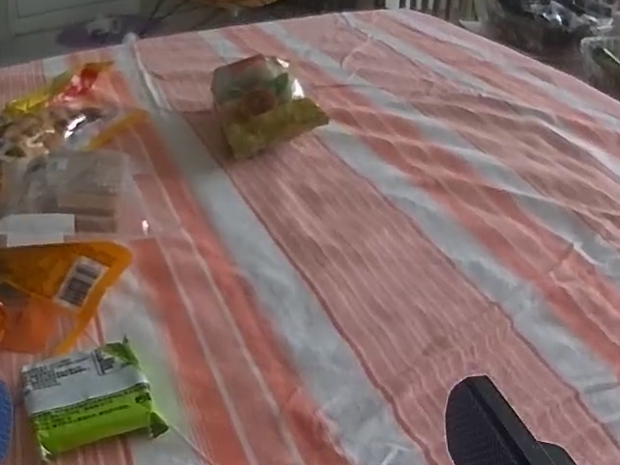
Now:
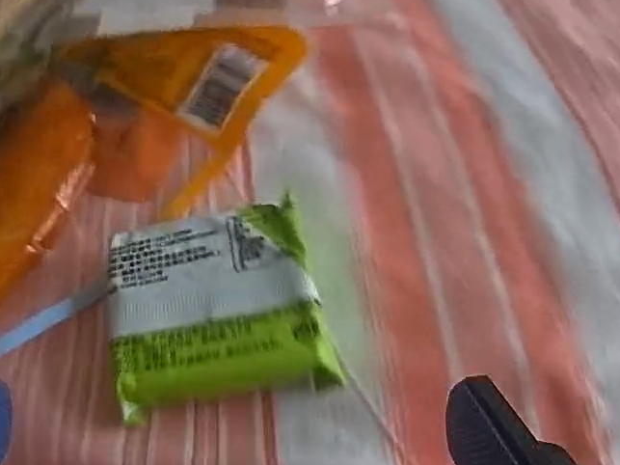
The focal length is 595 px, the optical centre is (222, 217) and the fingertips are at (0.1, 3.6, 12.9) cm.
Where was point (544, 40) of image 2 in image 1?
[286, 238]
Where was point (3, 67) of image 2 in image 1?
out of view
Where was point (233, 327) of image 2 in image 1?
[102, 401]
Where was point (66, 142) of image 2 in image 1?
out of view
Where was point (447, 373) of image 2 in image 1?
[231, 422]
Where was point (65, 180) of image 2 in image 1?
out of view
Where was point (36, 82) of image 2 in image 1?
out of view
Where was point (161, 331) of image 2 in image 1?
[60, 408]
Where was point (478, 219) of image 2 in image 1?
[243, 344]
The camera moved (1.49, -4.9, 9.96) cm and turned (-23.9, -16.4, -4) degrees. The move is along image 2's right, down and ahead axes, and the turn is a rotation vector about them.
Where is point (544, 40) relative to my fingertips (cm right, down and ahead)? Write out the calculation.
Same point in image 1: (286, 238)
Lens distortion: too large to triangulate
Depth ≈ 17.7 cm
Right of the camera ≈ 11.1 cm
Down from the camera ≈ -6.1 cm
From the fingertips = (right, down, depth) - fingertips = (11.1, -6.1, 17.7) - (0.1, 3.6, 12.9) = (11.0, -9.7, 4.8) cm
Is that point where the fingertips would close? no
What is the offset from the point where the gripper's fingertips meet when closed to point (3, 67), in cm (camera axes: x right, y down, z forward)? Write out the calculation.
Same point in image 1: out of view, so can't triangulate
Depth ≈ 21.7 cm
Right of the camera ≈ -8.6 cm
Down from the camera ≈ -5.9 cm
From the fingertips = (right, down, depth) - fingertips = (-8.6, -5.9, 21.7) - (0.1, 3.6, 12.9) = (-8.7, -9.5, 8.8) cm
Is that point where the fingertips would close? no
